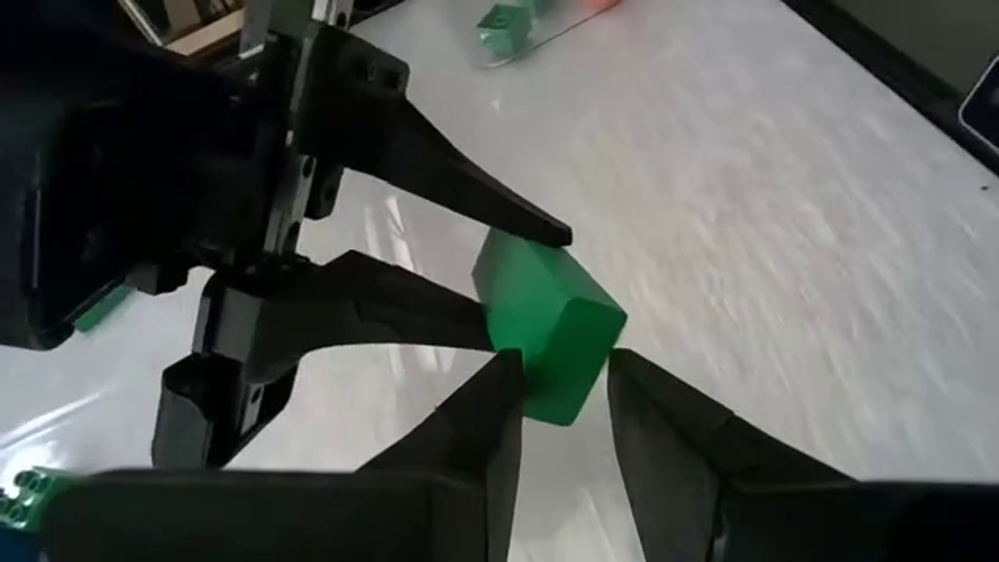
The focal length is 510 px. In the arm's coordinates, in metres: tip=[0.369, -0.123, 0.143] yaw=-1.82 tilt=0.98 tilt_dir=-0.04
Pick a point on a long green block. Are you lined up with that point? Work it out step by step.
Long green block: at (556, 319)
Where the gripper would land, going straight down: (550, 374)
Gap right in the picture ≈ 0.005 m
Gap up in the picture ≈ 0.006 m
Picture right, in the arm's axes = (cos(yaw), sin(yaw)) = (cos(-1.82), sin(-1.82)) = (-0.247, -0.969)
Picture up, in the arm's axes = (-sin(yaw), cos(yaw)) = (0.969, -0.247)
Move = gap right × picture right + gap up × picture up = 0.005 × (-0.247, -0.969) + 0.006 × (0.969, -0.247) = (0.005, -0.006) m
Target = tip + move = (0.369, -0.123) + (0.005, -0.006) = (0.374, -0.129) m
Distance to move = √(0.005² + (-0.006)²) = 0.008 m
Lined up (within 0.02 m)? 0.008 < 0.02, so yes
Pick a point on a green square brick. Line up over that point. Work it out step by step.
Green square brick: at (504, 25)
Where the gripper would land, going straight down: (550, 374)
Gap right in the picture ≈ -0.040 m
Gap up in the picture ≈ 0.342 m
Picture right, in the arm's axes = (cos(yaw), sin(yaw)) = (cos(-1.82), sin(-1.82)) = (-0.247, -0.969)
Picture up, in the arm's axes = (-sin(yaw), cos(yaw)) = (0.969, -0.247)
Move = gap right × picture right + gap up × picture up = -0.040 × (-0.247, -0.969) + 0.342 × (0.969, -0.247) = (0.341, -0.046) m
Target = tip + move = (0.369, -0.123) + (0.341, -0.046) = (0.710, -0.169) m
Distance to move = √(0.341² + (-0.046)²) = 0.344 m
Lined up before the move (within 0.02 m)? 0.344 ≥ 0.02, so no
